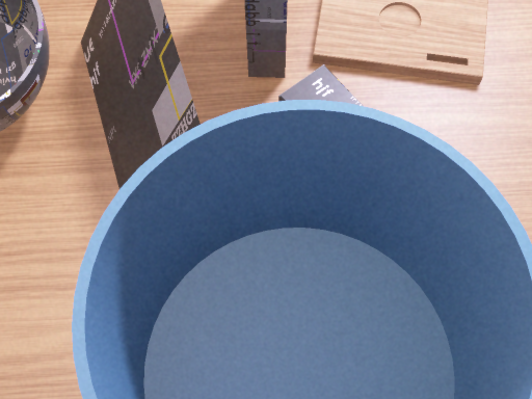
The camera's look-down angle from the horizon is 66 degrees.
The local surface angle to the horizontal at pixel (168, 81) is 62 degrees.
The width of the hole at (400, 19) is 3 centimetres.
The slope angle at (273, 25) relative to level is 90 degrees.
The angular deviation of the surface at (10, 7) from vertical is 25 degrees.
